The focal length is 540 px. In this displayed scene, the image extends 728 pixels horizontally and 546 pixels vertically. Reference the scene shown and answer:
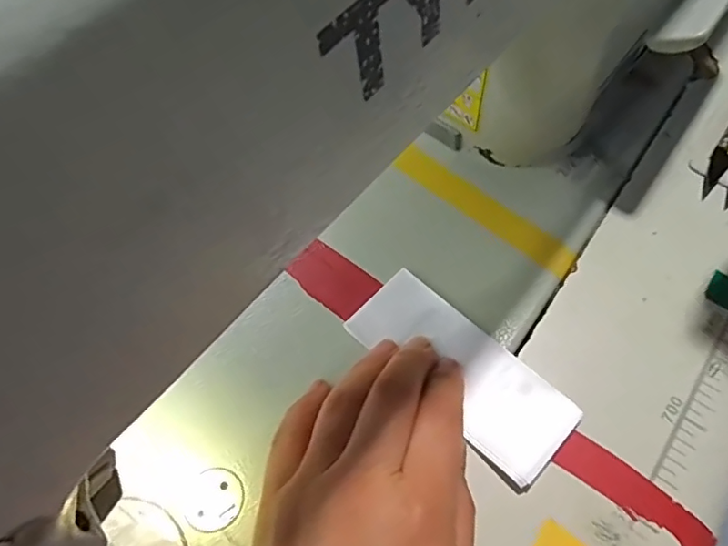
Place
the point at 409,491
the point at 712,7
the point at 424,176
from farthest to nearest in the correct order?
1. the point at 424,176
2. the point at 712,7
3. the point at 409,491

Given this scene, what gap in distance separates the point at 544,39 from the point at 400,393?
0.174 meters

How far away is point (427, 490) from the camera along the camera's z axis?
0.184m

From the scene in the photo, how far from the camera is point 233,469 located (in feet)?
0.793

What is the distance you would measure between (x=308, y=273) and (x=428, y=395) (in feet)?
0.316

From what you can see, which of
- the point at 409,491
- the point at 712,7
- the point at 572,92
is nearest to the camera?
the point at 409,491

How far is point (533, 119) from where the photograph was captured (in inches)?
10.24

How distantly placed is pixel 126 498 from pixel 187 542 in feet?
0.105

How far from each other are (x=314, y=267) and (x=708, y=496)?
20.8 cm

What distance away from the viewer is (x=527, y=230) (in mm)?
275

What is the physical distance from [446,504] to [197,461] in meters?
0.116

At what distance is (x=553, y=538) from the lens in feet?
0.707

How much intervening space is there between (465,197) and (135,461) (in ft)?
0.655

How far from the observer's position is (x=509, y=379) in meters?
0.239

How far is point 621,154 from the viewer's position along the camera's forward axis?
289mm

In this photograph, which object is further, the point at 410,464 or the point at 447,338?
the point at 447,338

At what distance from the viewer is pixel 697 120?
0.295 m

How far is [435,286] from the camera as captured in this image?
0.270 m

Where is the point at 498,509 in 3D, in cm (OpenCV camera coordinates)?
(5.7, 9.9, 22.2)

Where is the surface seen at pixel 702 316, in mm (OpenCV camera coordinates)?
(166, 21, 247)

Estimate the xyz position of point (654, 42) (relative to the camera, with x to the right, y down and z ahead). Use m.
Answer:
(0.120, -0.096, 0.212)

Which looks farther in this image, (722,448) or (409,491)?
(722,448)

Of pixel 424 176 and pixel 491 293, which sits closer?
pixel 491 293
